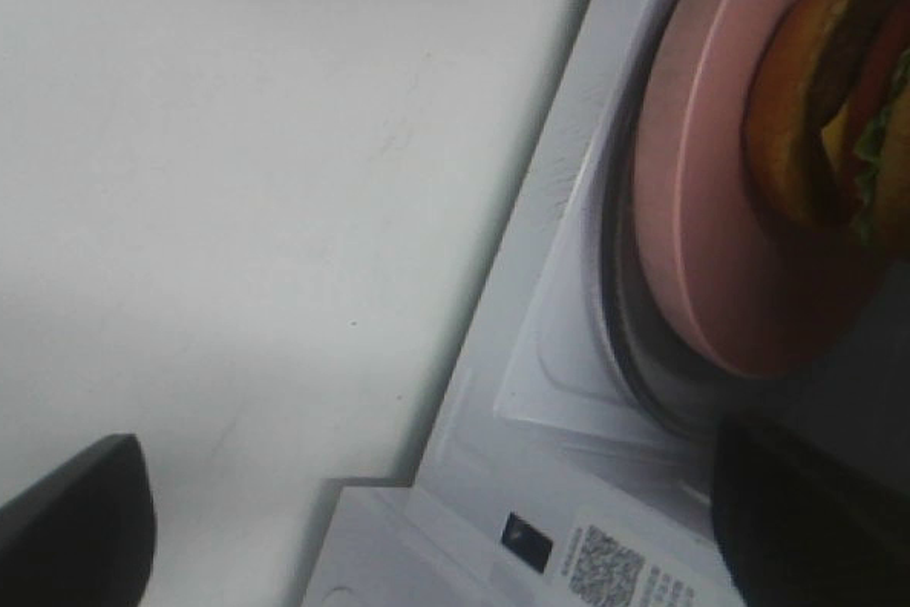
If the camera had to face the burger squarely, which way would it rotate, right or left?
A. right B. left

A.

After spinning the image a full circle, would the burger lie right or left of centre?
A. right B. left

A.

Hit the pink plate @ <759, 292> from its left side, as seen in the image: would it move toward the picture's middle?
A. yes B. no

B.

